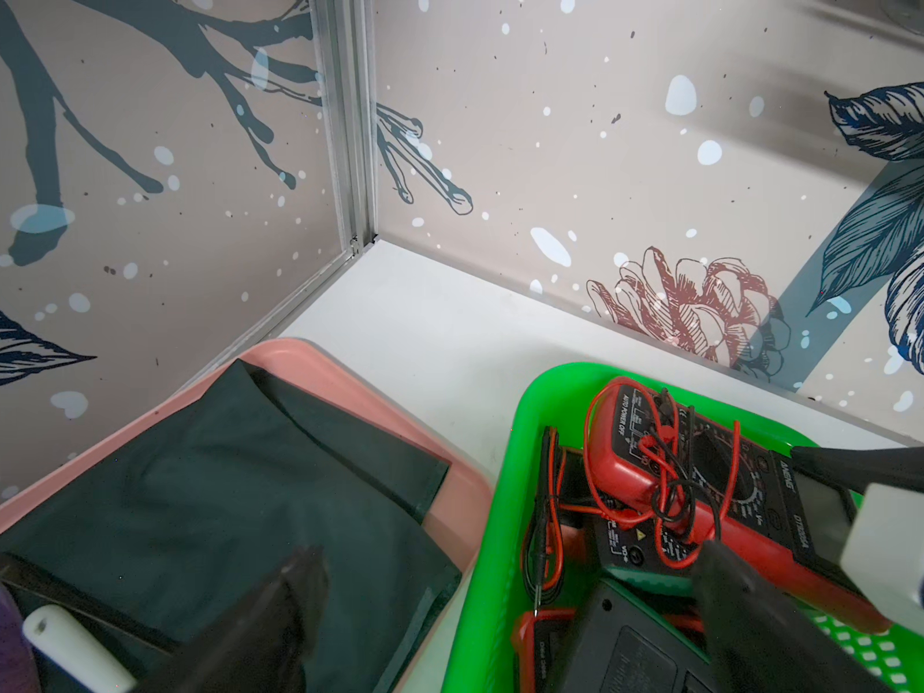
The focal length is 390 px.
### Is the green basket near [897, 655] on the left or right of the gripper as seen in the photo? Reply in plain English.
Measured against the claw, the green basket near [897, 655] lies right.

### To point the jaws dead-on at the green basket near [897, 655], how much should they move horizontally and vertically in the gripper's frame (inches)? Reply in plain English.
To center the green basket near [897, 655] on the tool axis, the gripper moves 8.9 inches right and 6.7 inches down.

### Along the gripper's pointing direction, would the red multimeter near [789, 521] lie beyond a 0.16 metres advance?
Nope

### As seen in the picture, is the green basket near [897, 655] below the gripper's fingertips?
Yep.

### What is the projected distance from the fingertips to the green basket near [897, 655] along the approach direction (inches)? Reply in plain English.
In the gripper's forward direction, the gap from the tips to the green basket near [897, 655] measures 2.4 inches.

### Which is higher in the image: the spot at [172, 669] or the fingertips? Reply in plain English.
In the image, the fingertips appear higher than the spot at [172, 669].

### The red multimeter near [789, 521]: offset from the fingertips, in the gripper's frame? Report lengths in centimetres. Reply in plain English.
The TCP reaches the red multimeter near [789, 521] after a tool-frame translation of 16.8 centimetres right, 11.0 centimetres down and 10.0 centimetres forward.

